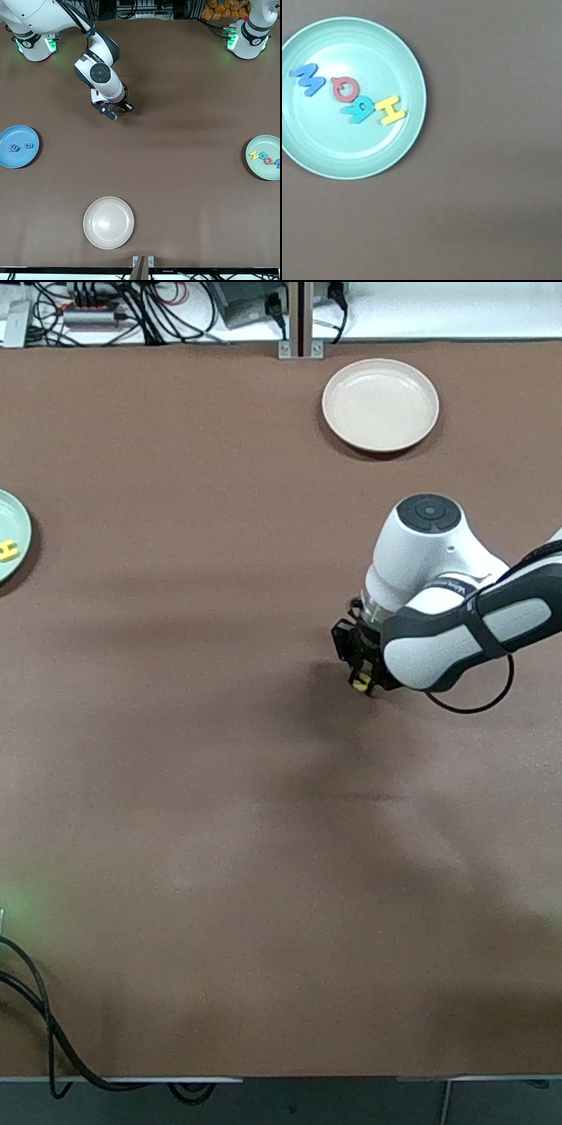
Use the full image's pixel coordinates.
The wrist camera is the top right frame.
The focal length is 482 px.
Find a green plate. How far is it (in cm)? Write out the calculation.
Pixel: (290, 131)
Opposite edges: (345, 18), (345, 179)
Apparent span = 179 - 18 = 161 px
Actual span: about 19.9 cm
Distance from the camera = focal length * actual span / apparent span = 482 * 19.9 / 161 = 59.6 cm
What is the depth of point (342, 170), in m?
0.61
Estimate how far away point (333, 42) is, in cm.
60.1
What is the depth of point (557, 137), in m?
0.61
